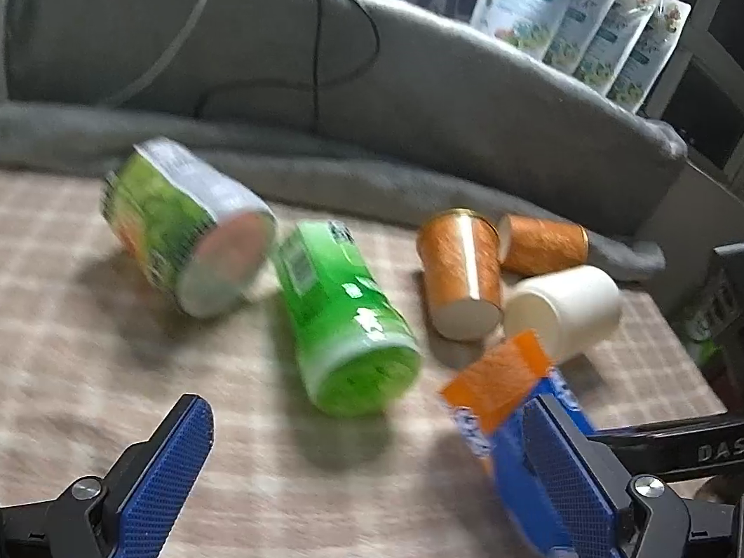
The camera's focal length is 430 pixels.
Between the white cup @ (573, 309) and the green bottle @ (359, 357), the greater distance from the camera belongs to the white cup.
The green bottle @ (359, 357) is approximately 0.054 m in width.
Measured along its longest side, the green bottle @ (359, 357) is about 0.128 m.
